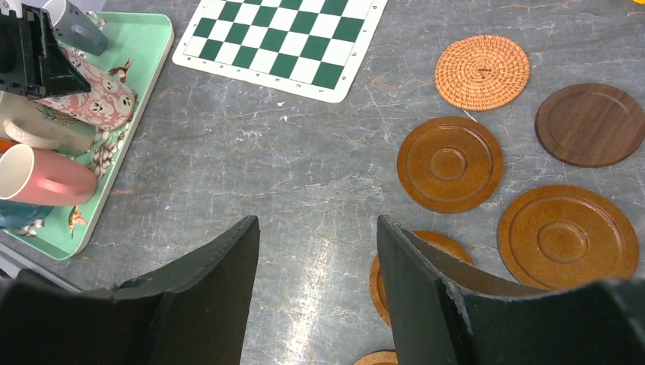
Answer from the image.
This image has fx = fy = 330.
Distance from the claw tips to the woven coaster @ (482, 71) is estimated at 32.6 centimeters.
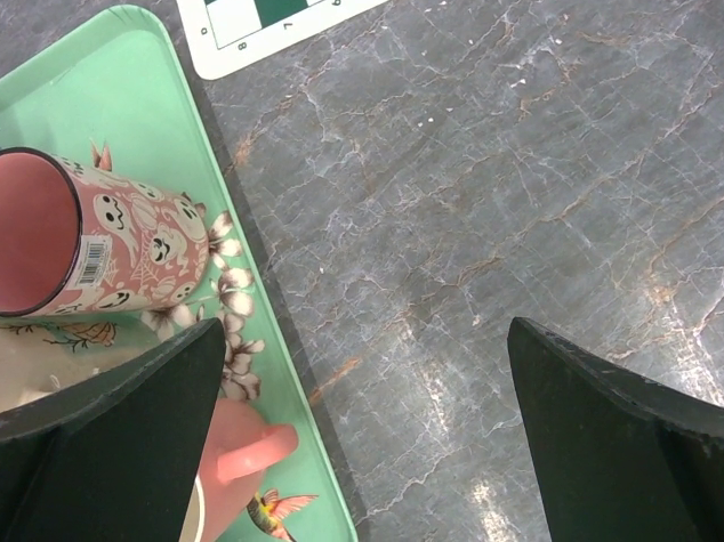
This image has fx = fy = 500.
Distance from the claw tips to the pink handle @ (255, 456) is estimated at 13.0 centimeters.
